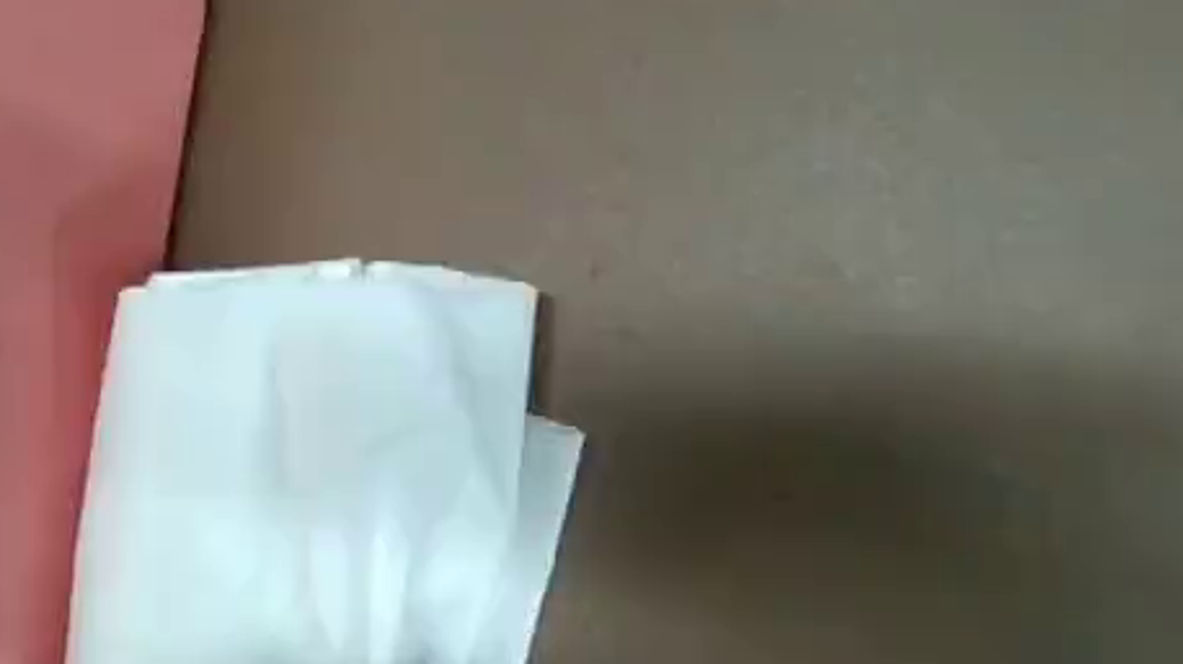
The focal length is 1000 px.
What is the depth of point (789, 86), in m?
0.15
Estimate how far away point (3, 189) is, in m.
0.14
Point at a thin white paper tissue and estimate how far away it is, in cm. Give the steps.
Position in the image: (329, 489)
Opposite edges: (76, 561), (538, 607)
Apparent size = sqrt((538 - 76)**2 + (607 - 561)**2) = 464 px
Physical size ~ 8.3 cm
Distance = focal length * physical size / apparent size = 1000 * 8.3 / 464 = 17.9 cm
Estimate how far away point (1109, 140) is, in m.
0.13
